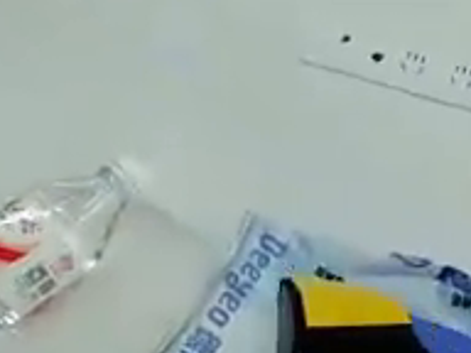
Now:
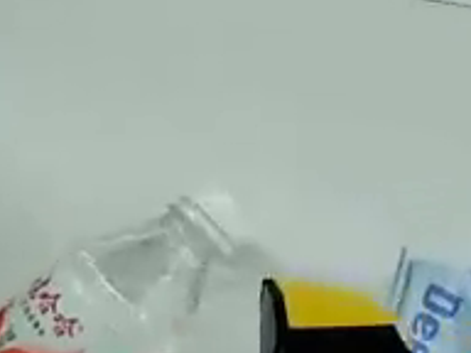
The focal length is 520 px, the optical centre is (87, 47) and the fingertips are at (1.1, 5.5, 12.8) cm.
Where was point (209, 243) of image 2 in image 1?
[127, 193]
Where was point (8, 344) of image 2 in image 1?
out of view
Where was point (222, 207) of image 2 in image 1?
[136, 170]
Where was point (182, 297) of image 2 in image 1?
[104, 226]
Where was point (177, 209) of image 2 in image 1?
[109, 169]
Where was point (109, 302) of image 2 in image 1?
[58, 220]
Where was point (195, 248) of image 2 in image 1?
[118, 195]
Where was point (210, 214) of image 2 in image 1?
[128, 174]
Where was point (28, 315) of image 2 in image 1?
[3, 220]
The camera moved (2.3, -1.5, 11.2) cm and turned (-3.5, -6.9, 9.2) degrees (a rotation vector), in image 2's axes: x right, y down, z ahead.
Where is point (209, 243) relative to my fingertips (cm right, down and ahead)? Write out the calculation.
Match in image 1: (127, 193)
Lens distortion: too large to triangulate
Depth ≈ 18.4 cm
Right of the camera ≈ 4.7 cm
Down from the camera ≈ 7.5 cm
Offset = (right, down, depth) - fingertips = (4.7, 7.5, 18.4) - (1.1, 5.5, 12.8) = (3.6, 2.0, 5.6) cm
If I closed now, would that point be between the fingertips? no
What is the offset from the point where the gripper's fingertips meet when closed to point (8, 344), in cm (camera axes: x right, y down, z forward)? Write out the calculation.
Match in image 1: out of view, so can't triangulate
Depth ≈ 16.7 cm
Right of the camera ≈ -2.9 cm
Down from the camera ≈ 10.9 cm
Offset = (right, down, depth) - fingertips = (-2.9, 10.9, 16.7) - (1.1, 5.5, 12.8) = (-4.0, 5.4, 3.9) cm
If I closed now, would that point be between the fingertips? no
